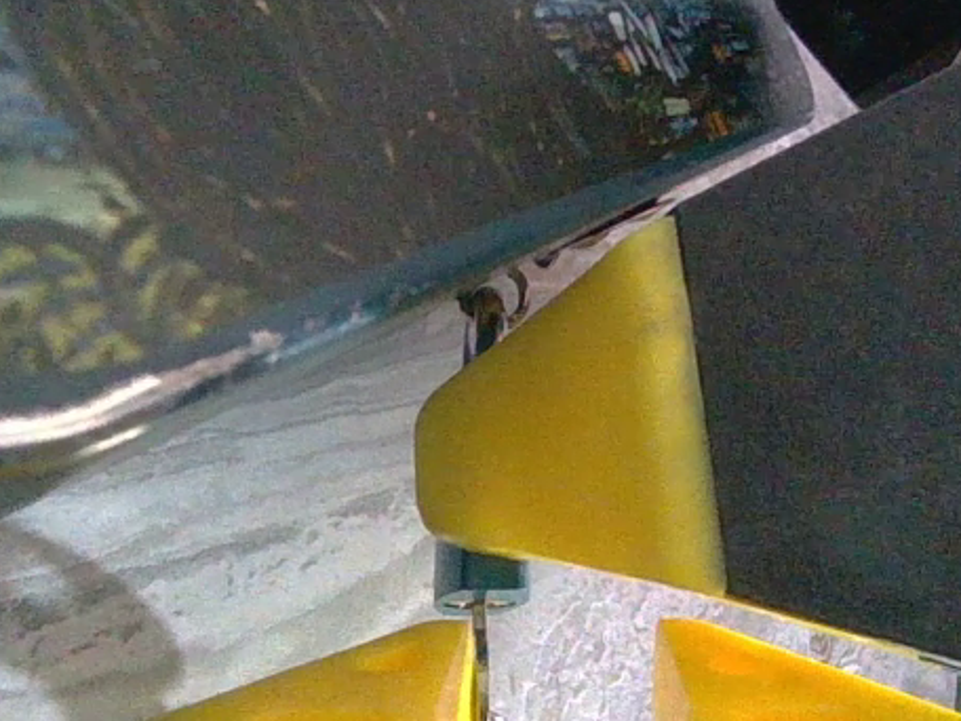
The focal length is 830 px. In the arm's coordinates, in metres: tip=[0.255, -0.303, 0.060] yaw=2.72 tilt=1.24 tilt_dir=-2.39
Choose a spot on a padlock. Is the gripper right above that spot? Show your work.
Padlock: pixel (481, 578)
Where the gripper would land: (563, 666)
Gap right in the image: about -0.002 m
Gap up in the image: about 0.012 m
Image right, in the arm's axes = (cos(yaw), sin(yaw)) = (cos(2.72), sin(2.72)) = (-0.912, 0.409)
Image up, in the arm's axes = (-sin(yaw), cos(yaw)) = (-0.409, -0.912)
Move = gap right * image right + gap up * image up = -0.002 * (-0.912, 0.409) + 0.012 * (-0.409, -0.912) = (-0.003, -0.012) m
New position = tip + move = (0.255, -0.303) + (-0.003, -0.012) = (0.252, -0.315) m
Length of the move = sqrt((-0.003)^2 + (-0.012)^2) = 0.012 m
Lined up (within 0.02 m)? 0.012 < 0.02, so yes
